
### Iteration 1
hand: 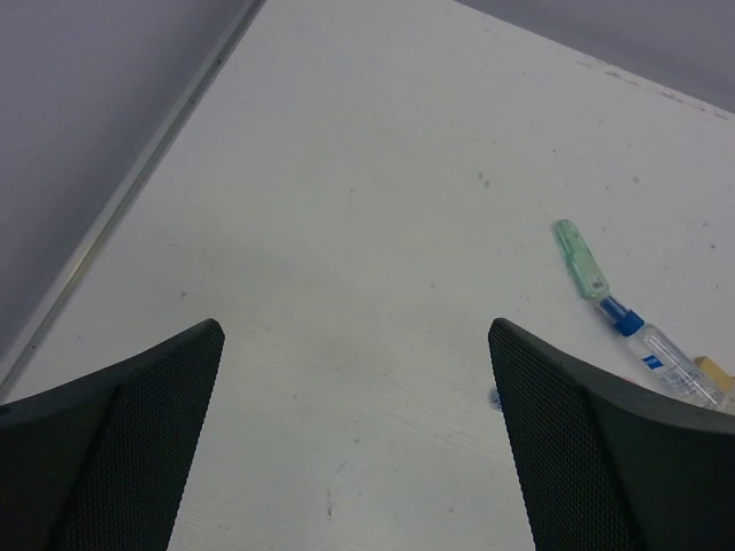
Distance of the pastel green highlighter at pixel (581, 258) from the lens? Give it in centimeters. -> 44.6cm.

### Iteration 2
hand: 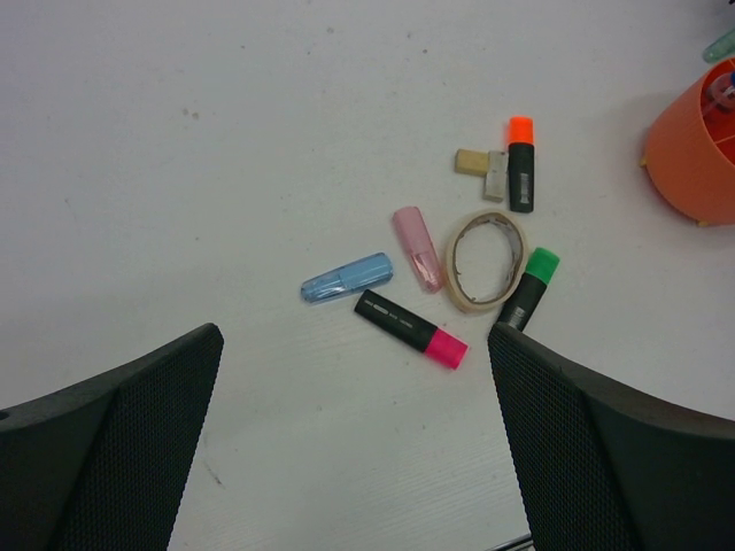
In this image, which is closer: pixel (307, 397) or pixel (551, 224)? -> Pixel (307, 397).

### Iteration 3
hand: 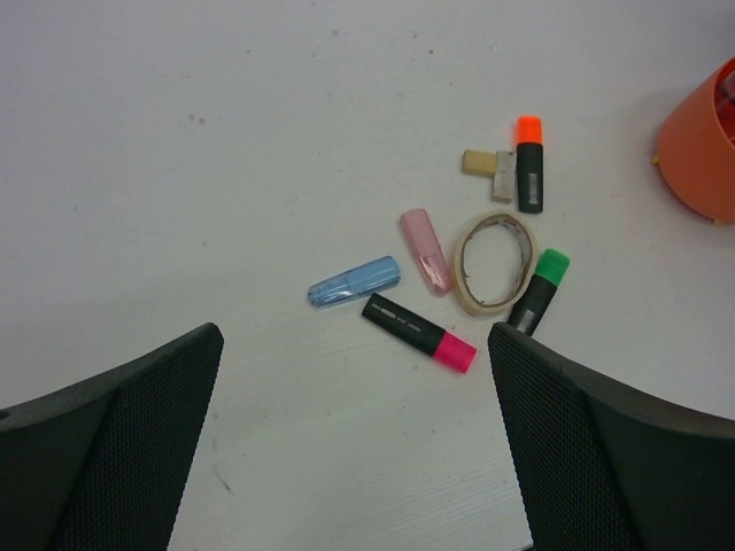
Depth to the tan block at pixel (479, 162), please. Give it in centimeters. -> 44.9cm.
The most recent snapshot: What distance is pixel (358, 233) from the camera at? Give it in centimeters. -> 42.7cm.

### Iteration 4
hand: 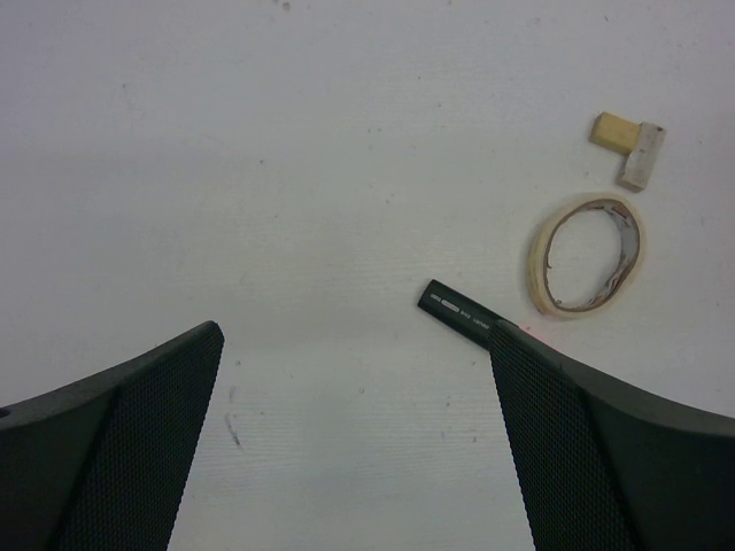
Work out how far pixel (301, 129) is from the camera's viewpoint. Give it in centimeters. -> 34.9cm.
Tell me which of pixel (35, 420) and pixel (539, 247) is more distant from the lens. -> Pixel (539, 247).
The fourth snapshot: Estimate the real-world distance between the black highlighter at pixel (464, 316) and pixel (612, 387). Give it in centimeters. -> 23.7cm.
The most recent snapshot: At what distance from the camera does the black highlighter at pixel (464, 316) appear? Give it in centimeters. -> 32.6cm.

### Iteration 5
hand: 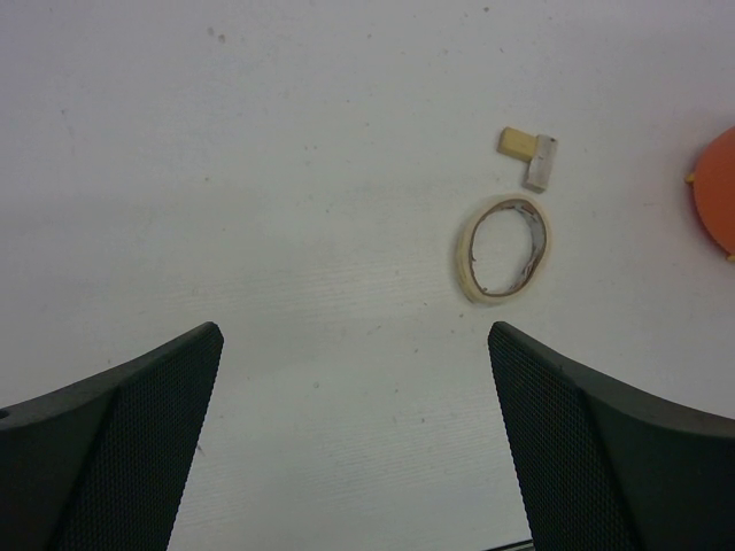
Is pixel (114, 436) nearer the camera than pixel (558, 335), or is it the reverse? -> Pixel (114, 436).
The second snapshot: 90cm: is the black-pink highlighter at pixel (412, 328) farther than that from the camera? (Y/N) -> N.
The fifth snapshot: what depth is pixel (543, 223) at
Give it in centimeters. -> 40.1cm.
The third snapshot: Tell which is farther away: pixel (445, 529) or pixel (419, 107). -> Pixel (419, 107).
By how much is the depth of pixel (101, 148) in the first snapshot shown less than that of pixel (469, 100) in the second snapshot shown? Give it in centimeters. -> 7.1cm.
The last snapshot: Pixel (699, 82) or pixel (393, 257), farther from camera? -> Pixel (699, 82).
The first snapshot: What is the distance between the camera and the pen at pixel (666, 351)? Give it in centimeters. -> 42.2cm.
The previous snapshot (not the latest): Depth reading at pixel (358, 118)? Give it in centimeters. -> 35.2cm.
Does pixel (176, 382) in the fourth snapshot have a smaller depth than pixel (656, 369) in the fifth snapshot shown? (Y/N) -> Y.
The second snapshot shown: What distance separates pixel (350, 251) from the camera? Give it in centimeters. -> 42.3cm.
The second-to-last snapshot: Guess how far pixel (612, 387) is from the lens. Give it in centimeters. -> 9.0cm.
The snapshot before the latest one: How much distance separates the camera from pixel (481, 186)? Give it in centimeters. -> 35.1cm.
